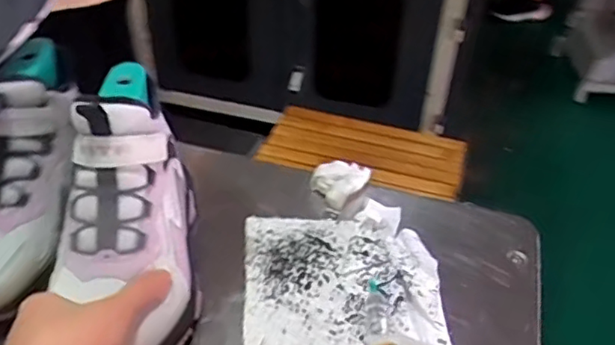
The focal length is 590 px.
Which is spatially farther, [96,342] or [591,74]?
[591,74]

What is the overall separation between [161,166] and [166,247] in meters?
0.07

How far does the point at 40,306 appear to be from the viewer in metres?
0.38

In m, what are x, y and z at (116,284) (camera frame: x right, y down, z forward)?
(-0.136, 0.080, 0.422)

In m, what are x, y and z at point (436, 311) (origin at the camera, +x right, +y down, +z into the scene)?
(0.105, 0.113, 0.475)

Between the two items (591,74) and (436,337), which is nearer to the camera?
(436,337)

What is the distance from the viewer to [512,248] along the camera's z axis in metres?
0.55

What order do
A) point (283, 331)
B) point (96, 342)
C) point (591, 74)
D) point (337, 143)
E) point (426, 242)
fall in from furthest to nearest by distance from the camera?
point (591, 74) → point (337, 143) → point (426, 242) → point (283, 331) → point (96, 342)

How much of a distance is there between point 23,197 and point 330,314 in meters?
0.26

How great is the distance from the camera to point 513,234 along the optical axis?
0.56 m

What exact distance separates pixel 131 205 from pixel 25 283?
11.0 centimetres

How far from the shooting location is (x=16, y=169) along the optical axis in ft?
1.57

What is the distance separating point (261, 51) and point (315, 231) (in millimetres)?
1255

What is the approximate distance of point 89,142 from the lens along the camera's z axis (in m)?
0.43

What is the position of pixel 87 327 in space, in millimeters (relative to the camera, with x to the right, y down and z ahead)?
(-130, 92, 350)

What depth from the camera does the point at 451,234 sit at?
560 millimetres

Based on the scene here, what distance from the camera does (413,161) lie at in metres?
1.10

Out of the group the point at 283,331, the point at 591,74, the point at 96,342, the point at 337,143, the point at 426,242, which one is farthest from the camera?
the point at 591,74

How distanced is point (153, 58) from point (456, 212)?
139.4cm

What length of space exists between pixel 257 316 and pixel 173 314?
67mm

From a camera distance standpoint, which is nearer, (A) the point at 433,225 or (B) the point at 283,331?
(B) the point at 283,331

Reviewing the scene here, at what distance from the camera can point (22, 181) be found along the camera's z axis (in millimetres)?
483

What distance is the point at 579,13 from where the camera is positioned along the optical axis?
232.6cm
